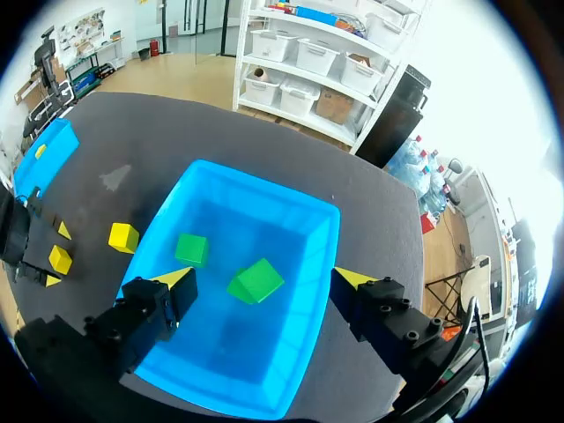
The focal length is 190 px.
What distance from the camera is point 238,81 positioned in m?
1.245

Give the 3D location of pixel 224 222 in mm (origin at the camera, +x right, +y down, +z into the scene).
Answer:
(-59, 21, 230)

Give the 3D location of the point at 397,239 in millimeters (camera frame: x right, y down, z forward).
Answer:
(223, 59, 272)

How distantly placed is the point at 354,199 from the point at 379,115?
121.7cm

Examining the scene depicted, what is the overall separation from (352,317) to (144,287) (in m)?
0.098

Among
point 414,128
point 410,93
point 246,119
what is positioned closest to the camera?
point 246,119

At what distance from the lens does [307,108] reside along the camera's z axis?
1267 millimetres

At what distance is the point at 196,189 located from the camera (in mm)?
213

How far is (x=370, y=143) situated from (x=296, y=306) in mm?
1507

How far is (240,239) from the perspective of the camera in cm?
22.4

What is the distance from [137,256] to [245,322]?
0.131m

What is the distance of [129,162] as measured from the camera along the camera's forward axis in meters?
0.257

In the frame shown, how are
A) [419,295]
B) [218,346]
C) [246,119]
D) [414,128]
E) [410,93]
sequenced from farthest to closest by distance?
[414,128] → [410,93] → [246,119] → [419,295] → [218,346]

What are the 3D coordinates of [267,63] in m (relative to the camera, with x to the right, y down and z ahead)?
(-0.025, -0.996, 1.027)

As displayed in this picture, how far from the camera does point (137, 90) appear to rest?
5.160ft

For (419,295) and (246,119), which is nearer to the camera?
(419,295)

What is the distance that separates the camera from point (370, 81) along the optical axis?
0.892 meters

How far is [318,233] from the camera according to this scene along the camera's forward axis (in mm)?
207

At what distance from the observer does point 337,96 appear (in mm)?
1192

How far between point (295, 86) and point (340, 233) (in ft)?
4.335

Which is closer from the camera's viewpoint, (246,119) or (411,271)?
(411,271)

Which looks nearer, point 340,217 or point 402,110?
point 340,217

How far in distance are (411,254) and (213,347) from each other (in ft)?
1.125
